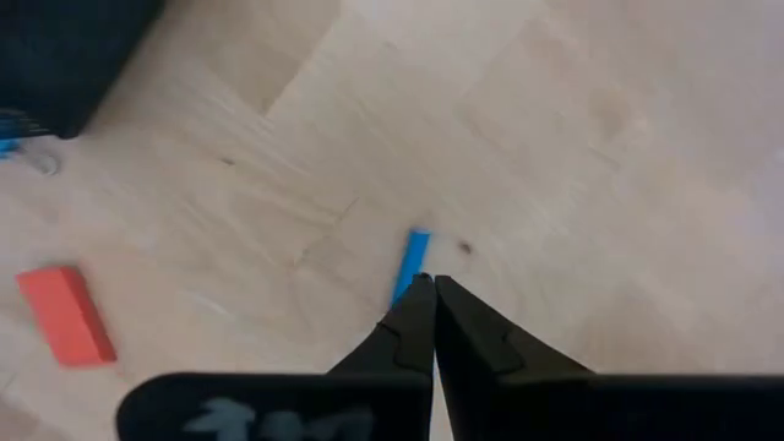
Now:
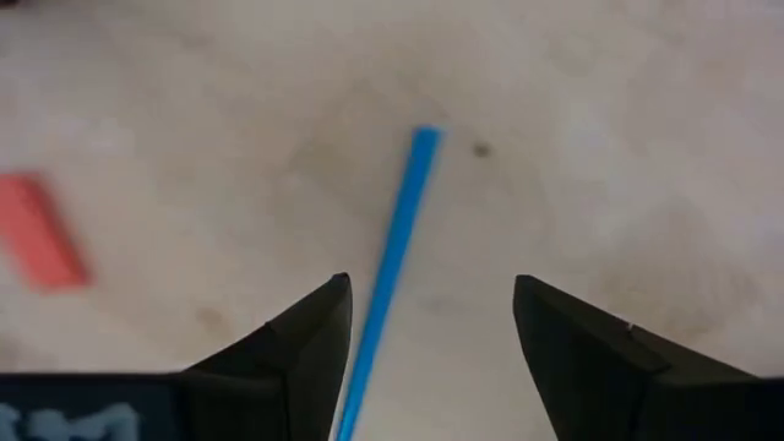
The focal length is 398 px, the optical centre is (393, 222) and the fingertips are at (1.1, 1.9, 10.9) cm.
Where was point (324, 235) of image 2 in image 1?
[330, 317]
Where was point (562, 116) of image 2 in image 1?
[532, 220]
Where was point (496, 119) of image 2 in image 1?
[477, 222]
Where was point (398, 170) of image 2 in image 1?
[395, 263]
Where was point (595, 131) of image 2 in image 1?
[560, 231]
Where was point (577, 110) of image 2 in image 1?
[544, 215]
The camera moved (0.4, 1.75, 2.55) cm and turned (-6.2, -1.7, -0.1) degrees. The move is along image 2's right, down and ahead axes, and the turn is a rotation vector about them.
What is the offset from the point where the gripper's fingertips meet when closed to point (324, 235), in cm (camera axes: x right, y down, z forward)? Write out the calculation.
In image 1: (330, 317)
Lens distortion: small
Corrected for the turn = (330, 317) rotated by (6.2, 1.7, 0.1) degrees = (343, 272)
Parallax in y = 272 - 235 = 37 px
Pixels from centre = 272 - 222 = 50 px
Depth = (focal length * move down - pixels from centre * move ahead) / parallax = (398 * 1.75 - 50 * 2.55) / 37 = (696.5 - 127.5) / 37 = 569 / 37 = 15.4 cm
Right of the camera = (x - centre x) * depth / focal length = (324 - 393) * 15.4 / 398 = -2.7 cm
Down from the camera = (y - centre y) * depth / focal length = (235 - 222) * 15.4 / 398 = 0.5 cm
Offset = (right, down, depth) - fingertips = (-2.7, 0.5, 15.4) - (1.1, 1.9, 10.9) = (-3.8, -1.4, 4.5) cm
Is that point where the fingertips would close? no
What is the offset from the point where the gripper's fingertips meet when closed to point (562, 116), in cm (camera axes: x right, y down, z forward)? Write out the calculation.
In image 1: (532, 220)
Lens distortion: small
Corrected for the turn = (532, 220) rotated by (6.2, 1.7, 0.1) degrees = (546, 177)
Parallax in y = 177 - 116 = 61 px
Pixels from centre = 177 - 222 = -45 px
Depth = (focal length * move down - pixels from centre * move ahead) / parallax = (398 * 1.75 - (-45) * 2.55) / 61 = (696.5 - (-114.75)) / 61 = 811.25 / 61 = 13.3 cm
Right of the camera = (x - centre x) * depth / focal length = (562 - 393) * 13.3 / 398 = 5.6 cm
Down from the camera = (y - centre y) * depth / focal length = (116 - 222) * 13.3 / 398 = -3.5 cm
Offset = (right, down, depth) - fingertips = (5.6, -3.5, 13.3) - (1.1, 1.9, 10.9) = (4.5, -5.4, 2.4) cm
Is that point where the fingertips would close? no
